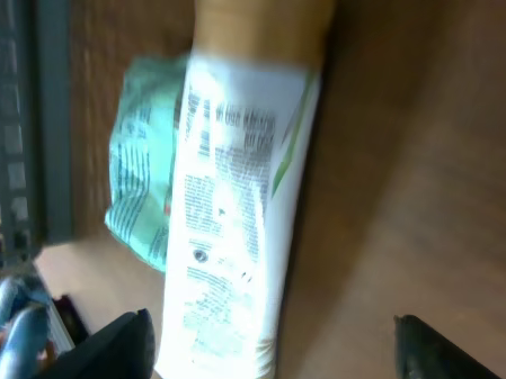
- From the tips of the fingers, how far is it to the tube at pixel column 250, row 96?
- 7.8 cm
